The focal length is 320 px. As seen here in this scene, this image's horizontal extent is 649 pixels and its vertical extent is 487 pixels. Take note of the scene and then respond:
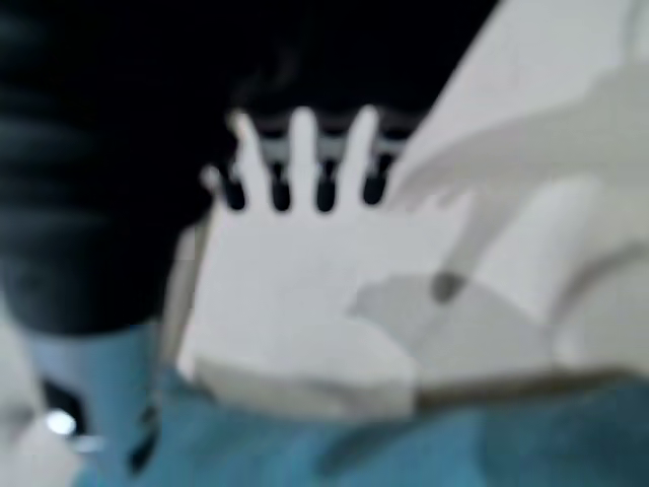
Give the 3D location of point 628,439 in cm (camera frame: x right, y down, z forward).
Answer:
(11.3, 6.4, 11.1)

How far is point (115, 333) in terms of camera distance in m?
0.075

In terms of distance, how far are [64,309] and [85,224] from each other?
0.081ft

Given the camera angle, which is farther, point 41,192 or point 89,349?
point 89,349

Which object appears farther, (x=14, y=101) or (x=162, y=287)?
(x=162, y=287)

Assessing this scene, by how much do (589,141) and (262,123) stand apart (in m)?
0.257

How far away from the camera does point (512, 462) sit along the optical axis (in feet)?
0.410

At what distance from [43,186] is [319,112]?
61 mm

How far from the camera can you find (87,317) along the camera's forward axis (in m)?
0.071

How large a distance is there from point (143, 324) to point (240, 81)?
60mm

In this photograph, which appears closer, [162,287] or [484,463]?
[162,287]

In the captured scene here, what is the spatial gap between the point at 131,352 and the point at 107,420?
20 mm

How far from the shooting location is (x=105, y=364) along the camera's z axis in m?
0.076

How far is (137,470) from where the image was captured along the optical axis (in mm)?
92

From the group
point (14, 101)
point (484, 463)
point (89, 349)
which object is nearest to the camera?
point (14, 101)

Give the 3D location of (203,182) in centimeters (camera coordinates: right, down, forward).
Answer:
(-2.1, -1.5, 6.4)

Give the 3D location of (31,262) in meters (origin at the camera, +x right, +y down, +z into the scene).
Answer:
(-0.050, 0.001, 0.058)

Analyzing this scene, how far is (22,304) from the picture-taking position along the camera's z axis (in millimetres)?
66

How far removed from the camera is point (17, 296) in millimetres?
65

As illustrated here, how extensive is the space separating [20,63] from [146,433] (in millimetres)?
90

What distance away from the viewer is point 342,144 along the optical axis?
0.105 m

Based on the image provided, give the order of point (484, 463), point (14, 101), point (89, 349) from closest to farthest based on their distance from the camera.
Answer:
point (14, 101), point (89, 349), point (484, 463)

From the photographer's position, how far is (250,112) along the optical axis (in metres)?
0.079
